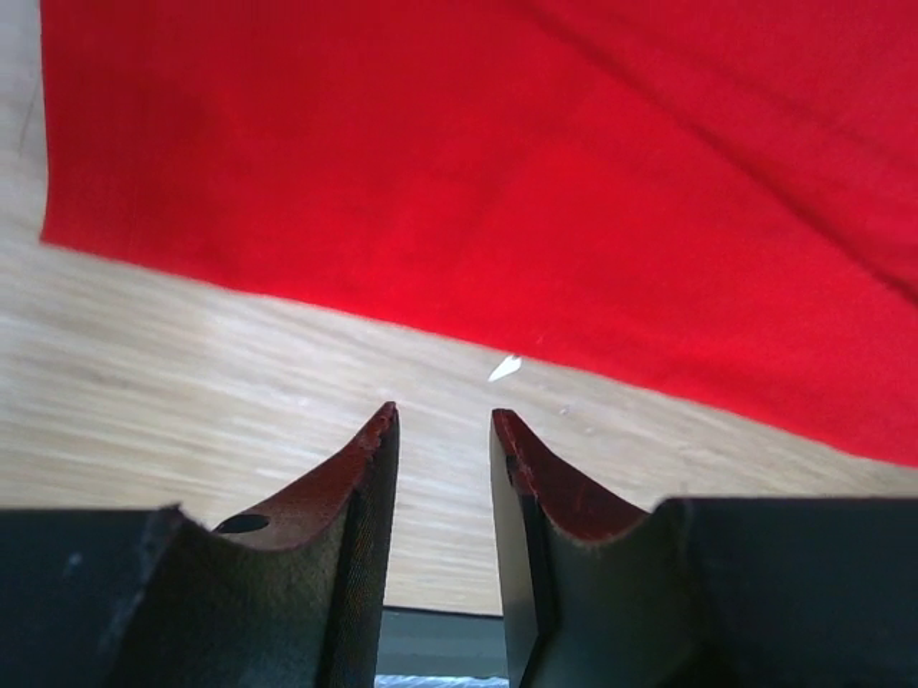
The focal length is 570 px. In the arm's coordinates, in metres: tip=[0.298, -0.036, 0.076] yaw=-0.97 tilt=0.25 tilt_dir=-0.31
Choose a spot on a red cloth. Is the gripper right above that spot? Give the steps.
Red cloth: pixel (657, 194)
Where the gripper would land: (413, 282)
Error right in the picture ≈ 0.083 m
Error up in the picture ≈ 0.027 m
Picture right, in the arm's axes = (cos(yaw), sin(yaw)) = (cos(-0.97), sin(-0.97)) = (0.565, -0.825)
Picture up, in the arm's axes = (-sin(yaw), cos(yaw)) = (0.825, 0.565)
Move = error right × picture right + error up × picture up = 0.083 × (0.565, -0.825) + 0.027 × (0.825, 0.565) = (0.069, -0.053) m
Target = tip + move = (0.298, -0.036) + (0.069, -0.053) = (0.367, -0.089) m
Length of the move = √(0.069² + (-0.053)²) = 0.087 m
Lined up (within 0.02 m)? 0.087 ≥ 0.02, so no
